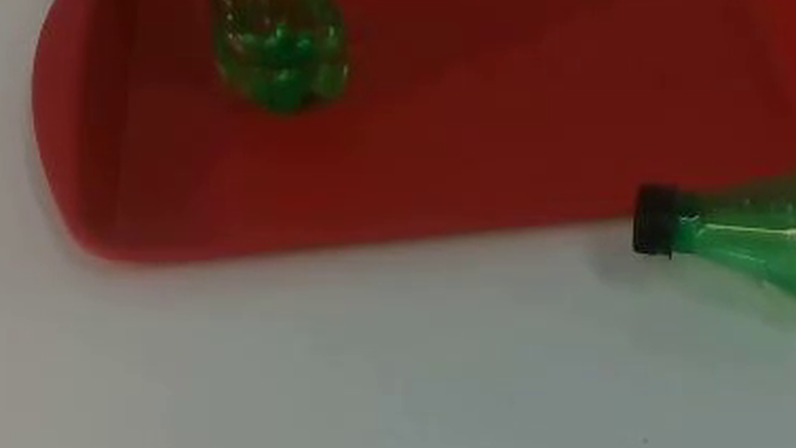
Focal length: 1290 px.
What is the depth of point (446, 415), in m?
0.498
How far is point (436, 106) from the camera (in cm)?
61.2
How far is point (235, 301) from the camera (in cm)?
53.7
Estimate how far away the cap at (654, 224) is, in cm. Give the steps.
Actual size ≈ 2.8 cm
Edge pixels: (651, 255), (660, 186)
Size in pixels = √((660 − 651)² + (255 − 186)²) = 70 px
Distance from the camera = focal length × actual size ÷ size in pixels = 1290 × 2.8 ÷ 70 = 51.6 cm
